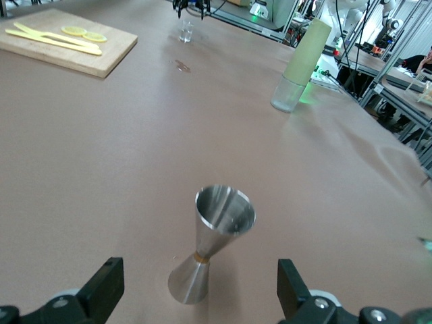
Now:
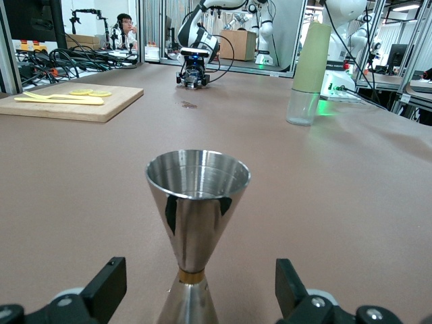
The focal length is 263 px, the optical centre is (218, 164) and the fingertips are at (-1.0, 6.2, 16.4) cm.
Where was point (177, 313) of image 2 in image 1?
[187, 277]
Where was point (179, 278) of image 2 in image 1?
[194, 257]
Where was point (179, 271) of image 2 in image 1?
[195, 253]
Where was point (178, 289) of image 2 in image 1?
[191, 263]
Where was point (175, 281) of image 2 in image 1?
[190, 258]
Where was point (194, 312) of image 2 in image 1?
[198, 279]
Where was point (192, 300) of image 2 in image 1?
[199, 272]
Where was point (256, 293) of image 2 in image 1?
[232, 264]
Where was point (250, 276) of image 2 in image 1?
[229, 252]
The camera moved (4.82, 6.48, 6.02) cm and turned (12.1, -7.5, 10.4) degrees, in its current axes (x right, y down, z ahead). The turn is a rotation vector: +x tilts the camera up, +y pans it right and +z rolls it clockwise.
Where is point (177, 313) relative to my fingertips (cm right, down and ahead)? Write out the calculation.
Same point in image 1: (187, 277)
Lens distortion: small
Corrected for the turn = (187, 277) rotated by (-12.1, 7.5, -10.4) degrees = (249, 351)
Shift in x = 249 − 177 = 72 px
Pixels from centre = 249 − 218 = 31 px
Depth = (focal length × move right − pixels from centre × move ahead) / shift = (263 × 4.82 − 31 × 6.02) / 72 = (1267.66 − 186.62) / 72 = 1081.04 / 72 = 15.0 cm
Right of the camera = (x − centre x) × depth / focal length = (177 − 218) × 15.0 / 263 = -2.3 cm
Down from the camera = (y − centre y) × depth / focal length = (313 − 164) × 15.0 / 263 = 8.5 cm
From the fingertips = (right, down, depth) − fingertips = (-2.3, 8.5, 15.0) − (-1.0, 6.2, 16.4) = (-1.3, 2.3, -1.4) cm
Between the fingers? no
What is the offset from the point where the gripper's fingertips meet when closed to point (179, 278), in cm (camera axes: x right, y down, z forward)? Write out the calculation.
Same point in image 1: (194, 257)
Lens distortion: small
Corrected for the turn = (194, 257) rotated by (-12.1, 7.5, -10.4) degrees = (252, 325)
Shift in x = 252 − 179 = 73 px
Pixels from centre = 252 − 218 = 34 px
Depth = (focal length × move right − pixels from centre × move ahead) / shift = (263 × 4.82 − 34 × 6.02) / 73 = (1267.66 − 204.68) / 73 = 1062.98 / 73 = 14.6 cm
Right of the camera = (x − centre x) × depth / focal length = (179 − 218) × 14.6 / 263 = -2.2 cm
Down from the camera = (y − centre y) × depth / focal length = (278 − 164) × 14.6 / 263 = 6.3 cm
From the fingertips = (right, down, depth) − fingertips = (-2.2, 6.3, 14.6) − (-1.0, 6.2, 16.4) = (-1.2, 0.1, -1.8) cm
Between the fingers? yes
